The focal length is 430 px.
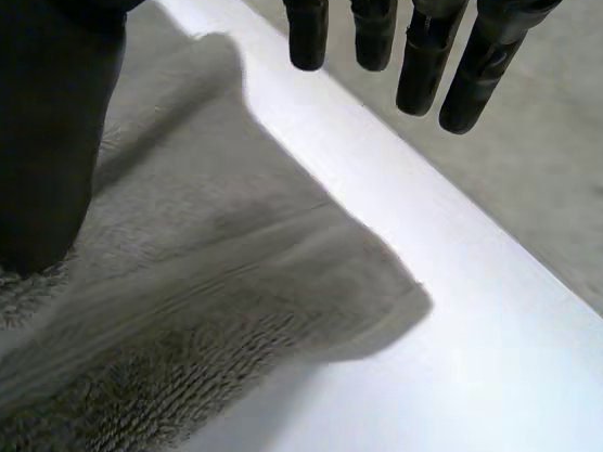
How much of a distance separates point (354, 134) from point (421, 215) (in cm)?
13.4

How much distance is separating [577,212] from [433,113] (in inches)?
8.39

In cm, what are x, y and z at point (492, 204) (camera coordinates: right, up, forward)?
(25.0, 2.8, 56.3)

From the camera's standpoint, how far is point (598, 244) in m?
0.514

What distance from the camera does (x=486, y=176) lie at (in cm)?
55.9

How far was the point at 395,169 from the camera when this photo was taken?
1.687ft

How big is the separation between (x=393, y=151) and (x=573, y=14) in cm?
24.0

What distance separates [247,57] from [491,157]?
33.1 cm

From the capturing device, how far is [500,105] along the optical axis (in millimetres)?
529

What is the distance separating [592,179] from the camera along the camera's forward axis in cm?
50.0

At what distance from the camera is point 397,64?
578 mm

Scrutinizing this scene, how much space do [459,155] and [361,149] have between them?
0.497 feet

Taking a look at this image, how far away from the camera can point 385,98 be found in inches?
23.63

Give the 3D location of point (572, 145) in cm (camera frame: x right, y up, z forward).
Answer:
(31.6, 9.4, 50.2)

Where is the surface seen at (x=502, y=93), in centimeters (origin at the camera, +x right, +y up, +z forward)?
(24.6, 16.2, 52.4)

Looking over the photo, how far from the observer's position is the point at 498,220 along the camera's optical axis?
0.564m

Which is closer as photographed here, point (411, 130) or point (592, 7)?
point (592, 7)

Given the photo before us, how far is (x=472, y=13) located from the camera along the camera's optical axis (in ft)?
1.704

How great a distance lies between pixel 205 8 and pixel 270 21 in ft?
0.422
